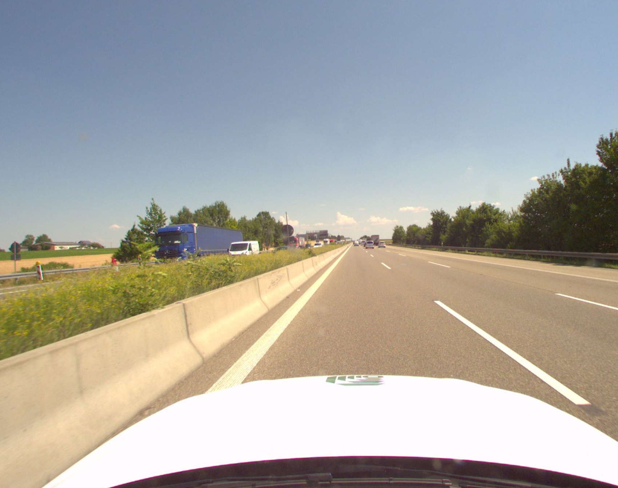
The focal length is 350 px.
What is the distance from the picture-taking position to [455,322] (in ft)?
21.0

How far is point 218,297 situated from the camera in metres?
5.94

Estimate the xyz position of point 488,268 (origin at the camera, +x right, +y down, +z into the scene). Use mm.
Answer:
(10024, 1341, 18685)

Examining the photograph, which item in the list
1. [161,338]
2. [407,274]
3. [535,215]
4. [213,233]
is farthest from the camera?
[213,233]

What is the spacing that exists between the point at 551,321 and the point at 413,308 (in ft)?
9.21

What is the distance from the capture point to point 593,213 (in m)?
21.4

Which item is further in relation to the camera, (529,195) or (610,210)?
(529,195)

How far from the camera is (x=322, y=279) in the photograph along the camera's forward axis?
1533 cm

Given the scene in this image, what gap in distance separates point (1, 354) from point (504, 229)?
41.6 m

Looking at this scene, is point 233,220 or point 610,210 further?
point 233,220

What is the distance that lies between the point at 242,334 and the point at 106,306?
201 cm

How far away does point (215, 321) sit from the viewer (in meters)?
5.66

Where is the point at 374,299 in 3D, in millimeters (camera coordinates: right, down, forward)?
(1794, 1472, 9323)

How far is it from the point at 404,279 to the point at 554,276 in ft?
20.7

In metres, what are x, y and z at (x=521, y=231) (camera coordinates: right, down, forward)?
(21.45, -1.23, 33.35)

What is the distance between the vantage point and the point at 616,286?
1027cm

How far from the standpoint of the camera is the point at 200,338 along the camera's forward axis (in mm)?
4997

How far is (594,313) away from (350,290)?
6.60 m

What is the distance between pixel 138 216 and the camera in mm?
46584

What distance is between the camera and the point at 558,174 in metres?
29.2

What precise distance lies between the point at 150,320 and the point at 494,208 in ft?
158

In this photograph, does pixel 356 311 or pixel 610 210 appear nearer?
pixel 356 311

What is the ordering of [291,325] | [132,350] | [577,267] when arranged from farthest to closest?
[577,267]
[291,325]
[132,350]
